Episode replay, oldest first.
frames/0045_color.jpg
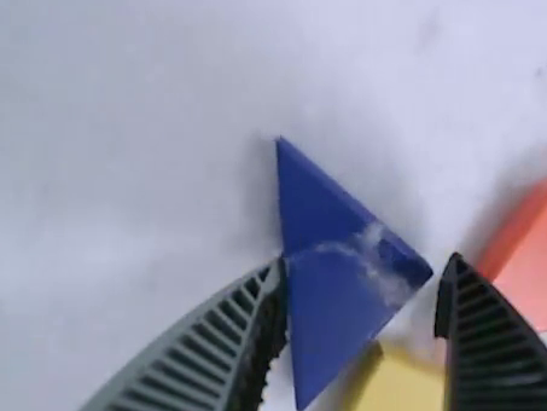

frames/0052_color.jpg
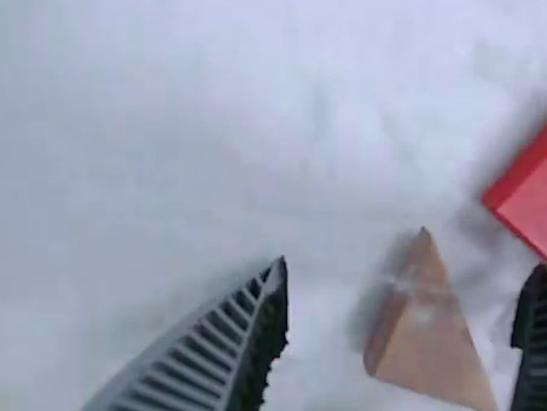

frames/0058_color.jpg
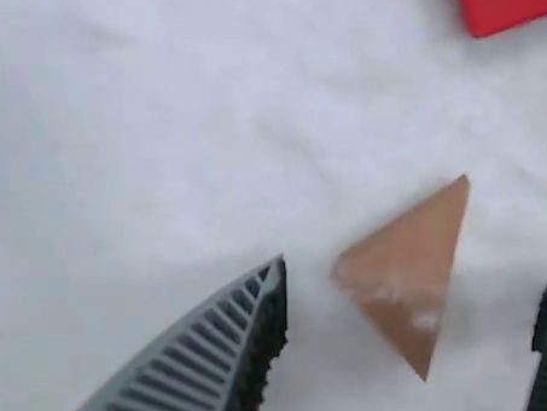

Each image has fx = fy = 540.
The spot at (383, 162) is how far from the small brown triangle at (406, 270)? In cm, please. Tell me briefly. Approximately 2.5 centimetres.
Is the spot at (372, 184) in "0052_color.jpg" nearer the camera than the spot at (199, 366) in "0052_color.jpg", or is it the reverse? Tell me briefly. That would be the spot at (199, 366) in "0052_color.jpg".
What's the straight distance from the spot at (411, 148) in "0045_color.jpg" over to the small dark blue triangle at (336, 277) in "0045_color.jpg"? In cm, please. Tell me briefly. 3.5 centimetres or so.
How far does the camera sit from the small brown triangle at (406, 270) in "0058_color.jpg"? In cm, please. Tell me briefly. It's roughly 12.2 centimetres from the lens.
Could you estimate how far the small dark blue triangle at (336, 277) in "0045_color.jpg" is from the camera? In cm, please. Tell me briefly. Its depth is about 11.9 centimetres.
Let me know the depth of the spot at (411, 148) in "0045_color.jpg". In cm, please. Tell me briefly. The camera is 12.4 centimetres from the spot at (411, 148) in "0045_color.jpg".
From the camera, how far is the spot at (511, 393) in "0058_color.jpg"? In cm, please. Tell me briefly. Estimated at 13.4 centimetres.
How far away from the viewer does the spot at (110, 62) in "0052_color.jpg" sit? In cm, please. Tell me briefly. The depth is 11.4 centimetres.
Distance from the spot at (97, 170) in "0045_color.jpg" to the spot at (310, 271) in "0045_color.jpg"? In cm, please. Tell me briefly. Just about 5.4 centimetres.
